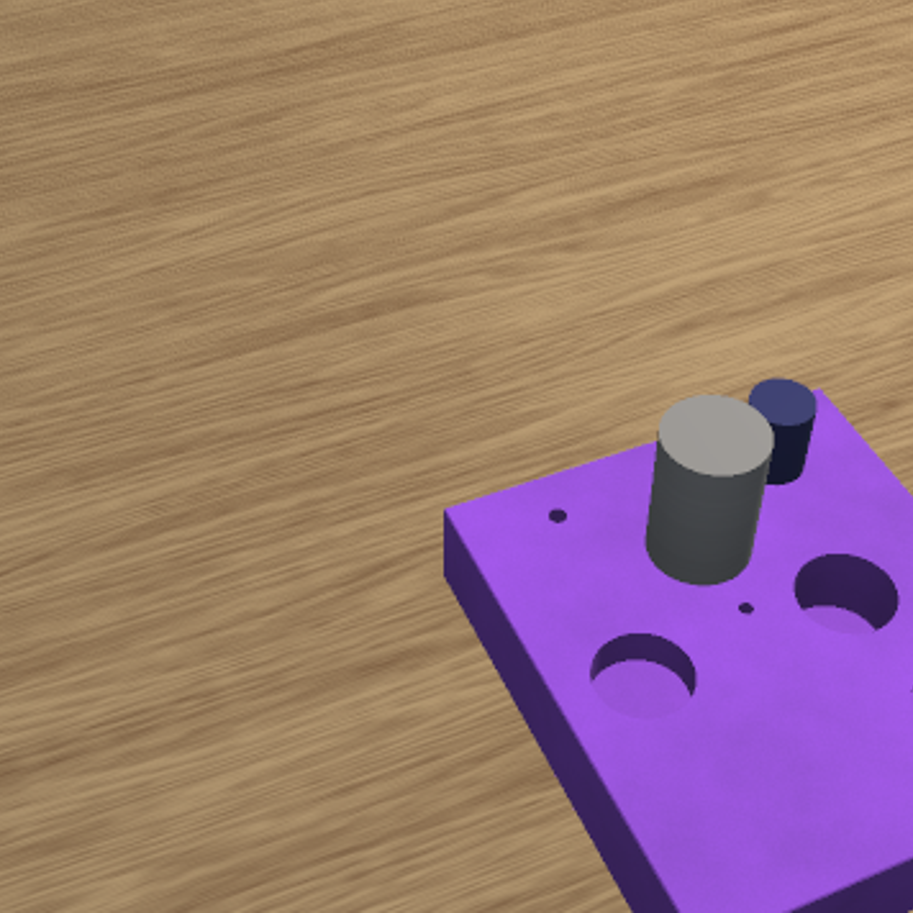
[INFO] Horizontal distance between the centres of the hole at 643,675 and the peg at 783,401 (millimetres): 98
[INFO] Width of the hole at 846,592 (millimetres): 31
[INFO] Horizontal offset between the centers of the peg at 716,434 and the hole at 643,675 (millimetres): 54
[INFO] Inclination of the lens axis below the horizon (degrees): 46
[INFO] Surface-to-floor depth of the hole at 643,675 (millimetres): 13
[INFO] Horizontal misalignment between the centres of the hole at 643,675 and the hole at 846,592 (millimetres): 70
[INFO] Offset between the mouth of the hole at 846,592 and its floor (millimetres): 26
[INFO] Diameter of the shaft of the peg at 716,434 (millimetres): 33
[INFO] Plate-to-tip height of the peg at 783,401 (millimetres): 27
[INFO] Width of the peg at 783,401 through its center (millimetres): 21
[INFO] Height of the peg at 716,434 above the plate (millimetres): 48
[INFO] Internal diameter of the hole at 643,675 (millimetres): 31
